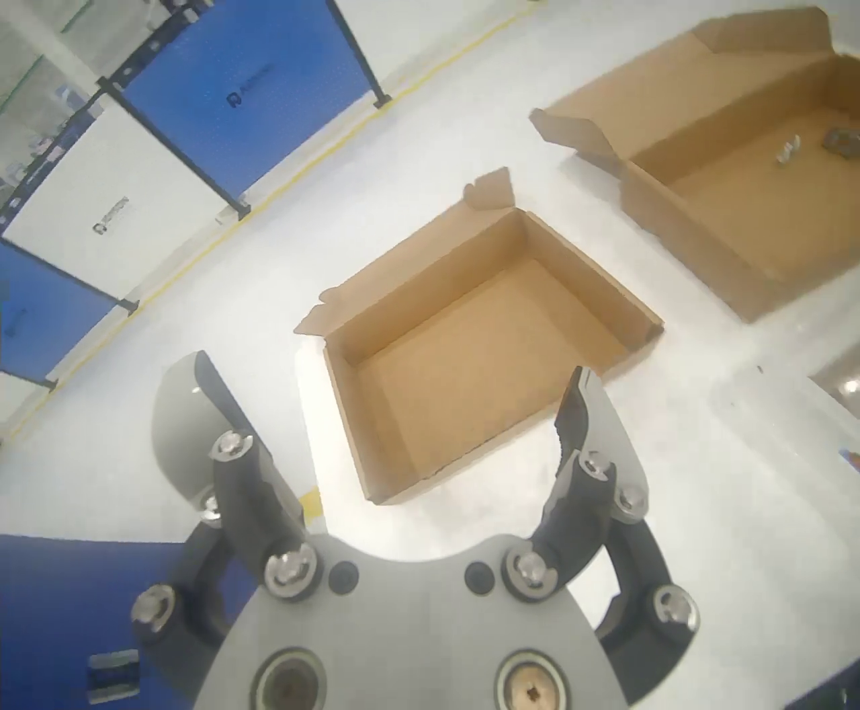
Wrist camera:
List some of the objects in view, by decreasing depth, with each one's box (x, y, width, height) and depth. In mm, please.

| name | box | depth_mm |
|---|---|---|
| white partition panel | [5, 102, 220, 195] | 2467 |
| blue partition panel | [124, 0, 246, 197] | 2207 |
| open cardboard box | [296, 169, 366, 334] | 428 |
| small silver metal part | [580, 450, 31, 31] | 82 |
| small silver metal part | [210, 430, 43, 32] | 82 |
| small silver metal part | [200, 494, 21, 34] | 79 |
| small silver metal part | [615, 485, 33, 36] | 79 |
| small silver metal part | [131, 584, 45, 49] | 63 |
| small silver metal part | [654, 584, 46, 49] | 63 |
| dark grey part | [329, 561, 30, 34] | 61 |
| small silver metal part | [503, 541, 55, 59] | 59 |
| small silver metal part | [264, 543, 54, 56] | 57 |
| dark grey part | [195, 535, 433, 175] | 52 |
| small silver metal part | [252, 648, 75, 62] | 47 |
| small silver metal part | [496, 650, 73, 60] | 47 |

